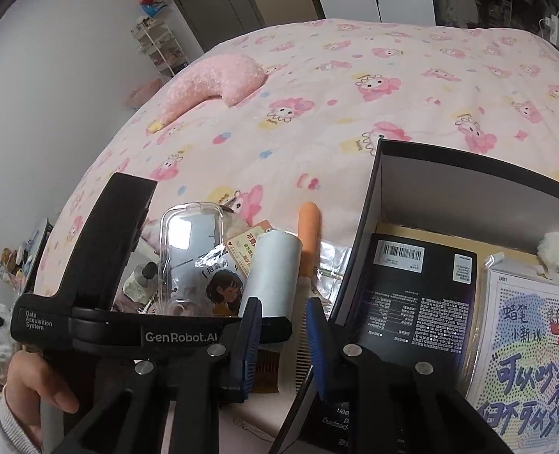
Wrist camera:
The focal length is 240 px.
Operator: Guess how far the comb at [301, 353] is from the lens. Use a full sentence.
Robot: From the viewpoint of this photo, the comb at [301, 353] is 18.2 cm away.
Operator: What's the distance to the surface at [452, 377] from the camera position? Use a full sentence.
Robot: The surface at [452, 377] appears at a camera distance of 11.4 cm.
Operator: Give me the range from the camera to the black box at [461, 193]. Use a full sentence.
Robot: Along the camera's viewing axis, the black box at [461, 193] is 16.6 cm out.
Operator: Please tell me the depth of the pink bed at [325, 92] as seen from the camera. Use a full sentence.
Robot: Along the camera's viewing axis, the pink bed at [325, 92] is 38.3 cm out.
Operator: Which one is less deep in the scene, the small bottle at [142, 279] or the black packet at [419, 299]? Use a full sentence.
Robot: Comparing how far the small bottle at [142, 279] and the black packet at [419, 299] are from the camera, the nearer is the black packet.
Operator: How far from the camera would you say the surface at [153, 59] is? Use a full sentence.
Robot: The surface at [153, 59] has a depth from the camera of 167.9 cm.
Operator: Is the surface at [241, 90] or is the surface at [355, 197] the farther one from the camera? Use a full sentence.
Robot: Of the surface at [241, 90] and the surface at [355, 197], the one with the larger depth is the surface at [241, 90].
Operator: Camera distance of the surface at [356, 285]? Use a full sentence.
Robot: Relative to the camera, the surface at [356, 285] sits at a depth of 17.3 cm.
